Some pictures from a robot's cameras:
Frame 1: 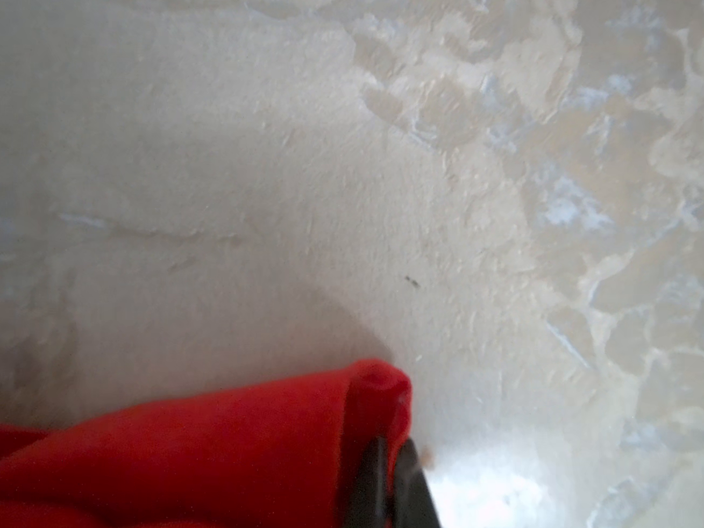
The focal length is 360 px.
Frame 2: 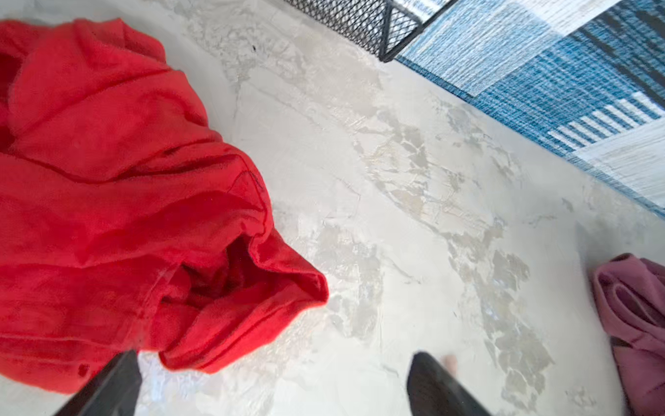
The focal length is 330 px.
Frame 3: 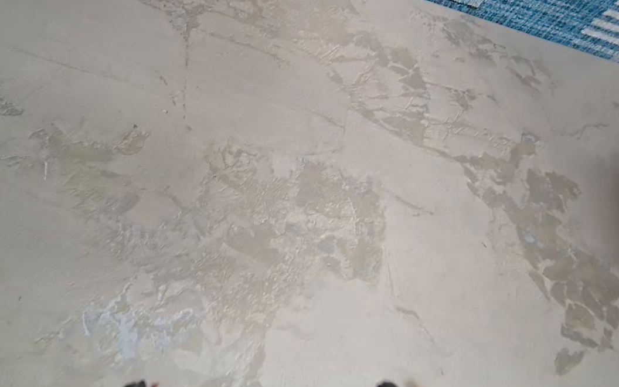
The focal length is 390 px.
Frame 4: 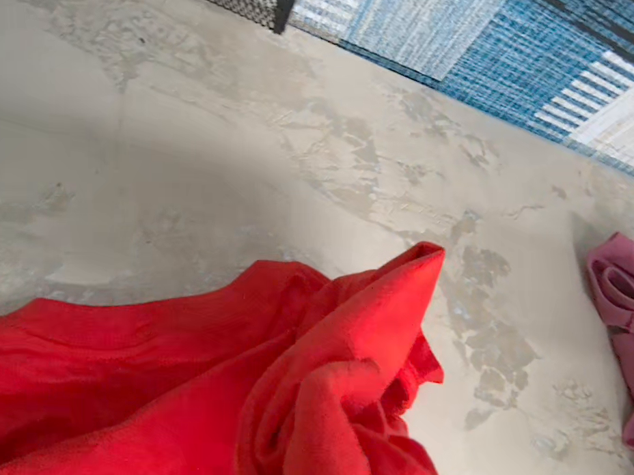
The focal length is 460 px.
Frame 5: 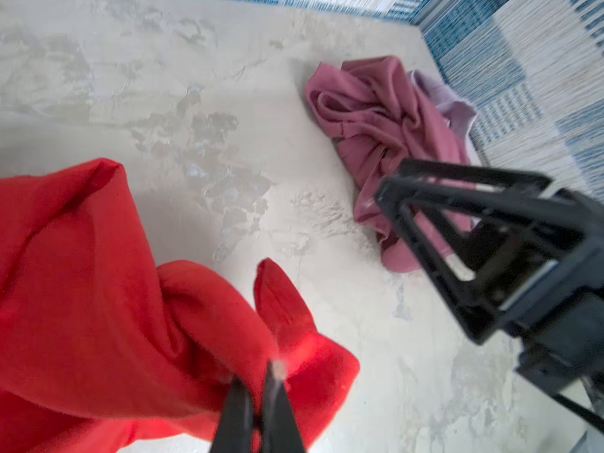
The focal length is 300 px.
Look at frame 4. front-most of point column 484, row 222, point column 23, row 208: point column 23, row 208
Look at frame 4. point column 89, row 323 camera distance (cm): 27.4
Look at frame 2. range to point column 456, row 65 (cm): 45.1
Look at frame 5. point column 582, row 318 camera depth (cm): 13.4
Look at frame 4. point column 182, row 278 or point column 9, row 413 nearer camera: point column 9, row 413
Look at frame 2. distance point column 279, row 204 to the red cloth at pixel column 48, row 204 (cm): 17.0
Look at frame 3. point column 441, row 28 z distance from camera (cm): 43.5
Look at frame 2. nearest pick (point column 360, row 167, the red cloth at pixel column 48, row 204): red cloth at pixel column 48, row 204
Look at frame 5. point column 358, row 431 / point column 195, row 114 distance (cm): 37.3
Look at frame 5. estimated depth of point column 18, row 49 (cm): 25.7
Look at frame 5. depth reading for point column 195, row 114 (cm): 34.0
